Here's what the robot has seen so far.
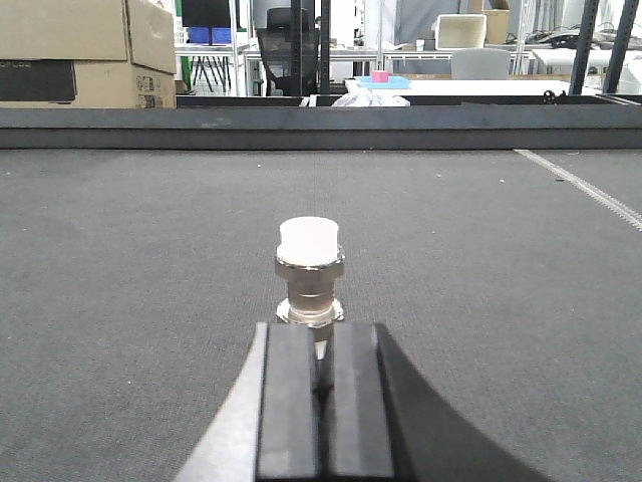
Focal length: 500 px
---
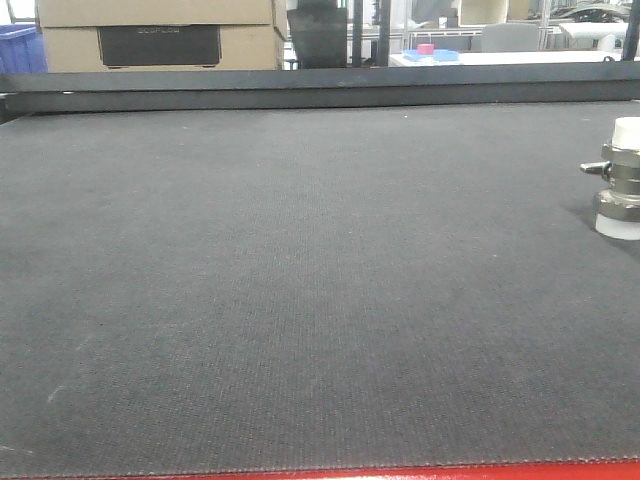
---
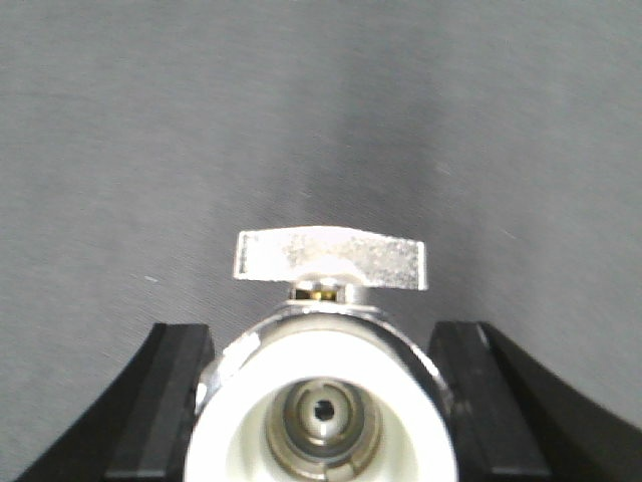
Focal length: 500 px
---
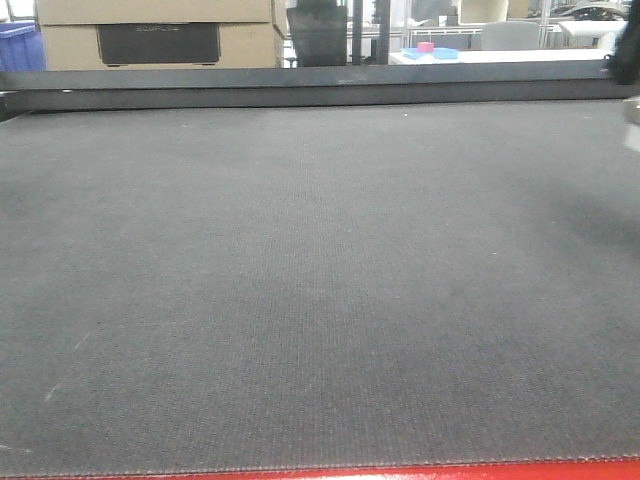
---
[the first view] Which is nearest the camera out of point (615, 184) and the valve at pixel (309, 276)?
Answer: the valve at pixel (309, 276)
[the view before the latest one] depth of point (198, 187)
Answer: 29.3 cm
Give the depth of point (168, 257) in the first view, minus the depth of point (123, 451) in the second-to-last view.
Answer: 44.8 cm
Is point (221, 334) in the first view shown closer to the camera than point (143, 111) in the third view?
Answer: no
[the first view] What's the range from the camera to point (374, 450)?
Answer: 7.7 cm
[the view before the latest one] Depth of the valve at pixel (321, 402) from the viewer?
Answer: 11.3 cm
